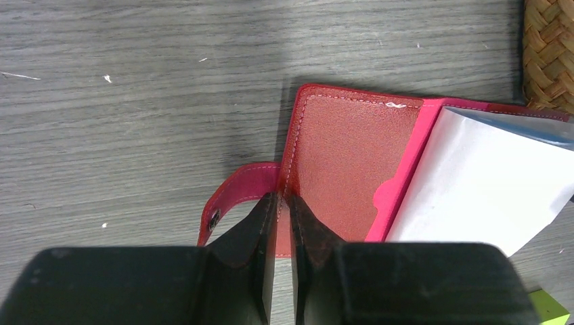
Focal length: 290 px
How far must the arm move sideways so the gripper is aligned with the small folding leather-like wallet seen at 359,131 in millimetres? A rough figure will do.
38 to the right

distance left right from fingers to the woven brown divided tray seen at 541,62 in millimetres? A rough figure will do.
113 to the right

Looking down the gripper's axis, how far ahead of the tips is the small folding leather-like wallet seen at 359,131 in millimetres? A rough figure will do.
19

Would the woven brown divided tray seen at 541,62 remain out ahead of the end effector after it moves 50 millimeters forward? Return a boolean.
false

